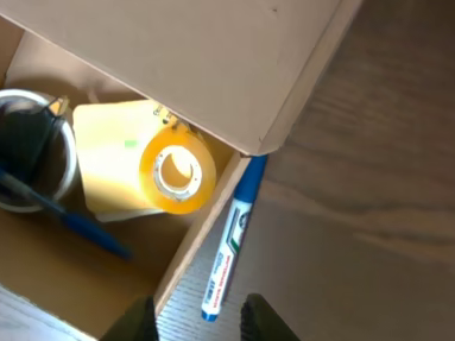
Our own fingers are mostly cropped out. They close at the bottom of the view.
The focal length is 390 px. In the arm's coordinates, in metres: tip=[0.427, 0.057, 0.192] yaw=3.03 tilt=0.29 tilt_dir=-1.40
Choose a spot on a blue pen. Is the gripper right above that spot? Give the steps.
Blue pen: at (246, 190)
Spot straight below the gripper: (216, 215)
Gap right in the image: about 0.019 m
Gap up in the image: about 0.001 m
Image right, in the arm's axes = (cos(yaw), sin(yaw)) = (cos(3.03), sin(3.03)) = (-0.994, 0.111)
Image up, in the arm's axes = (-sin(yaw), cos(yaw)) = (-0.111, -0.994)
Move = gap right * image right + gap up * image up = 0.019 * (-0.994, 0.111) + 0.001 * (-0.111, -0.994) = (-0.019, 0.001) m
Goal = tip + move = (0.427, 0.057) + (-0.019, 0.001) = (0.408, 0.058) m
Distance to move = sqrt((-0.019)^2 + 0.001^2) = 0.019 m
Lined up (within 0.02 m)? 0.019 < 0.02, so yes
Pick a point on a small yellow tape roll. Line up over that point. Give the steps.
Small yellow tape roll: at (178, 193)
Spot straight below the gripper: (216, 215)
Gap right in the image: about -0.028 m
Gap up in the image: about 0.003 m
Image right, in the arm's axes = (cos(yaw), sin(yaw)) = (cos(3.03), sin(3.03)) = (-0.994, 0.111)
Image up, in the arm's axes = (-sin(yaw), cos(yaw)) = (-0.111, -0.994)
Move = gap right * image right + gap up * image up = -0.028 * (-0.994, 0.111) + 0.003 * (-0.111, -0.994) = (0.027, -0.006) m
Goal = tip + move = (0.427, 0.057) + (0.027, -0.006) = (0.454, 0.051) m
Distance to move = sqrt(0.027^2 + (-0.006)^2) = 0.028 m
Lined up before the move (within 0.02 m)? 0.028 >= 0.02, so no
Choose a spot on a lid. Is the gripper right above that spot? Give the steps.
Lid: at (217, 40)
Spot straight below the gripper: (216, 215)
Gap right in the image: about 0.000 m
Gap up in the image: about 0.090 m
Image right, in the arm's axes = (cos(yaw), sin(yaw)) = (cos(3.03), sin(3.03)) = (-0.994, 0.111)
Image up, in the arm's axes = (-sin(yaw), cos(yaw)) = (-0.111, -0.994)
Move = gap right * image right + gap up * image up = 0.000 * (-0.994, 0.111) + 0.090 * (-0.111, -0.994) = (-0.010, -0.089) m
Goal = tip + move = (0.427, 0.057) + (-0.010, -0.089) = (0.417, -0.032) m
Distance to move = sqrt((-0.010)^2 + (-0.089)^2) = 0.090 m
Lined up (within 0.02 m)? 0.090 >= 0.02, so no
